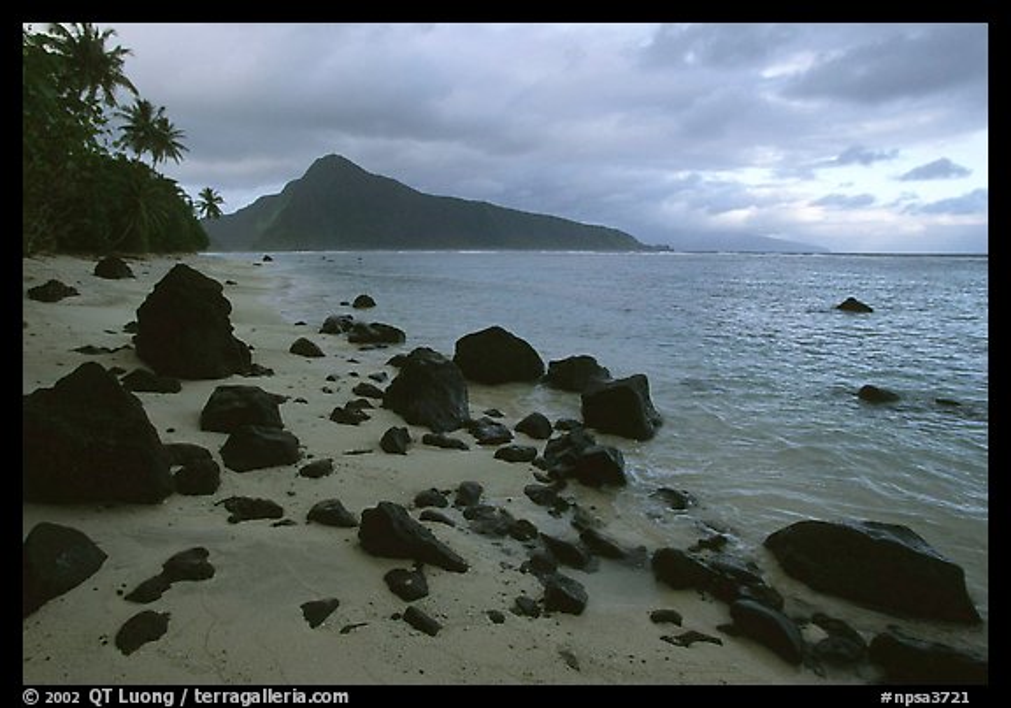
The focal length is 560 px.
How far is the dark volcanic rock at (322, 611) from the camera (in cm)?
455.5
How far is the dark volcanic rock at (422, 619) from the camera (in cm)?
454.1
